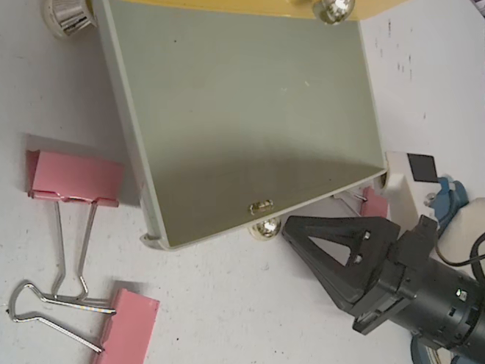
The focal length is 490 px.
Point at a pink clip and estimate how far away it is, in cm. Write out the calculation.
Pixel: (62, 176)
Endpoints: (28, 172), (120, 184)
Apparent size = sqrt((120 - 28)^2 + (184 - 172)^2) = 93 px
Actual size ≈ 5.5 cm
Depth = focal length * actual size / apparent size = 490 * 5.5 / 93 = 29.0 cm
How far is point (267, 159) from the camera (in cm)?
34.8
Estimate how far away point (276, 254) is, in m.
0.429
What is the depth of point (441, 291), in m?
0.363
